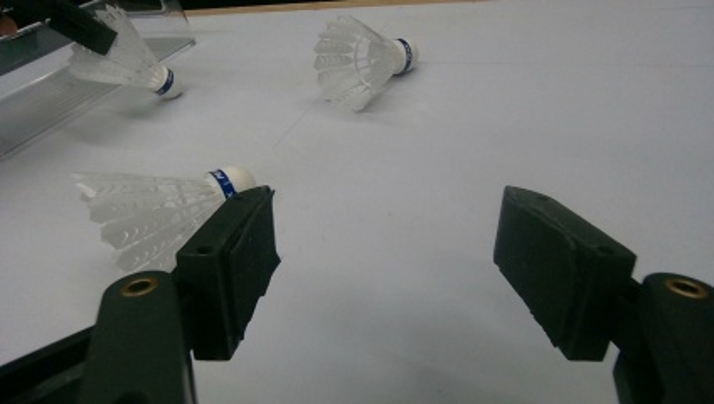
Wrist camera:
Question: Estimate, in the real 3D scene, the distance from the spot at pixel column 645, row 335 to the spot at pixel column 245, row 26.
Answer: Approximately 51.2 centimetres.

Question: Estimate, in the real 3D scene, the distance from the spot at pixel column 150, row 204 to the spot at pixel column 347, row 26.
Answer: Approximately 17.3 centimetres.

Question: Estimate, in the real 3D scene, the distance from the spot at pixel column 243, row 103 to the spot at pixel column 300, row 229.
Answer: Approximately 16.4 centimetres.

